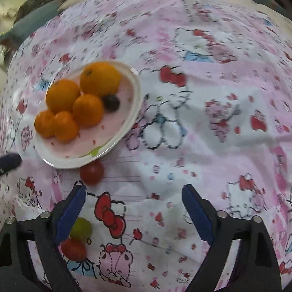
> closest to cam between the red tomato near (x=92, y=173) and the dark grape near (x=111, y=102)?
The red tomato.
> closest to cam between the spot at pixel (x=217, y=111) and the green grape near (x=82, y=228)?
The green grape near (x=82, y=228).
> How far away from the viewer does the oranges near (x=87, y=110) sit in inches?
6.5 inches.
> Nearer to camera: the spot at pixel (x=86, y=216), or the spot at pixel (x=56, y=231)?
The spot at pixel (x=56, y=231).
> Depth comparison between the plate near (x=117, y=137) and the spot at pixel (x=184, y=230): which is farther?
The plate near (x=117, y=137).
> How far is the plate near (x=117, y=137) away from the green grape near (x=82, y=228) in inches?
4.7 inches.
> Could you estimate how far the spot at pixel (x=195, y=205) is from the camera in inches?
3.4 inches.
